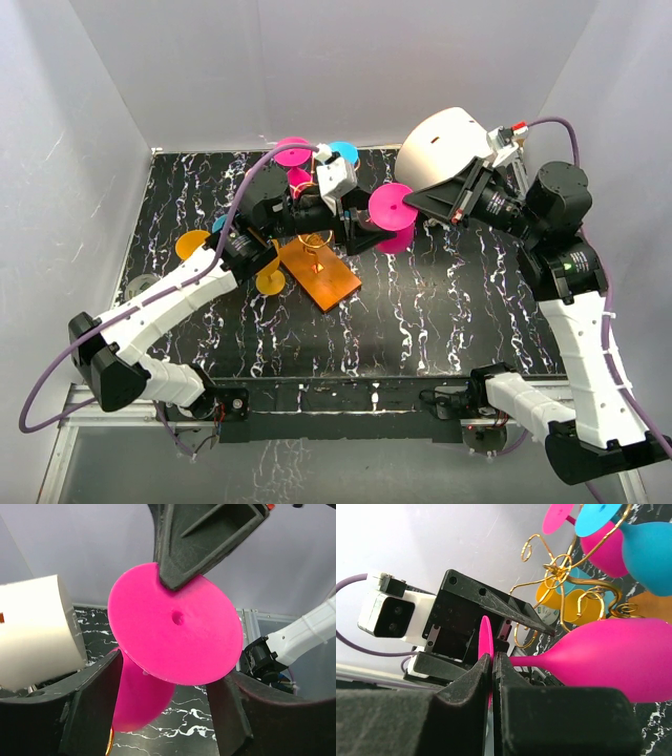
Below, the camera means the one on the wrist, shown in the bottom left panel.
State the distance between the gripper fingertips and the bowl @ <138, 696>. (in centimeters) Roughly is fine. approximately 5 cm
